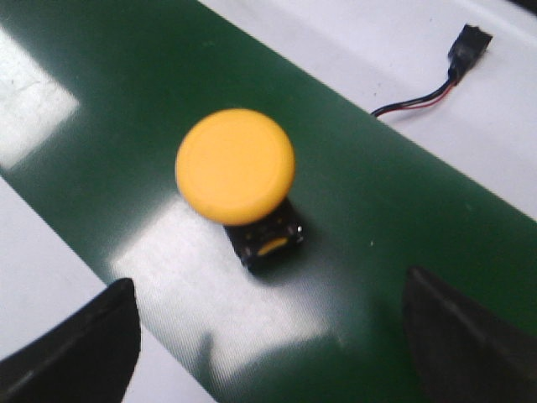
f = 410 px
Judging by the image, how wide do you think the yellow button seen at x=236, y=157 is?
1.1 inches
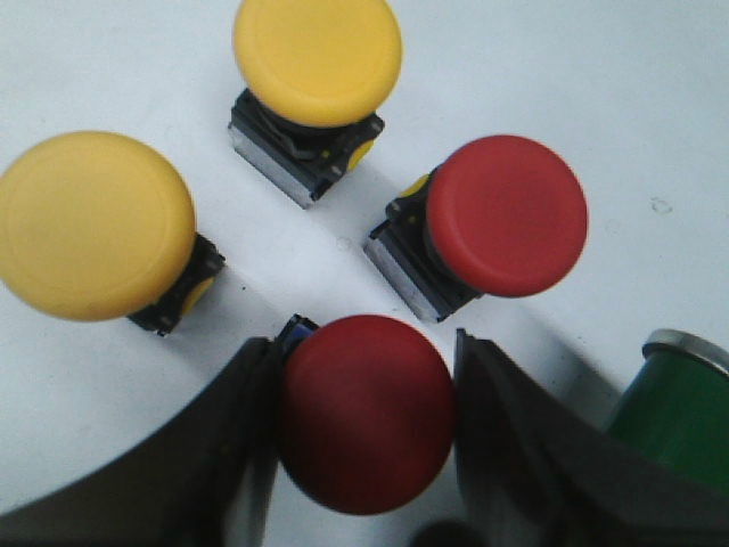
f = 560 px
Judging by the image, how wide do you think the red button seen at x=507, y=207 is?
1.5 inches
